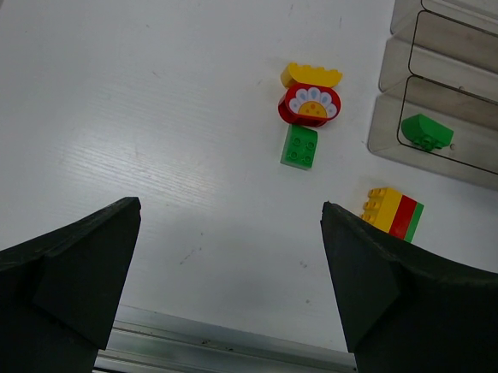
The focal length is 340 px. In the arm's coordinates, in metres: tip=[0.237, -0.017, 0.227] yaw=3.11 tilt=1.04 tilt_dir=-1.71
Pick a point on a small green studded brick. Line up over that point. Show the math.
Small green studded brick: pixel (302, 139)
Spot straight below the gripper: (201, 215)
Offset right in the picture ≈ 0.106 m
Offset up in the picture ≈ 0.082 m
Picture right, in the arm's axes = (cos(yaw), sin(yaw)) = (cos(3.11), sin(3.11)) = (-1.000, 0.032)
Picture up, in the arm's axes = (-sin(yaw), cos(yaw)) = (-0.032, -1.000)
Move = offset right × picture right + offset up × picture up = 0.106 × (-1.000, 0.032) + 0.082 × (-0.032, -1.000) = (-0.109, -0.079) m
New position = tip + move = (0.237, -0.017) + (-0.109, -0.079) = (0.128, -0.096) m
Length of the move = √((-0.109)² + (-0.079)²) = 0.135 m
Lined up already (within 0.02 m)? 0.135 ≥ 0.02, so no
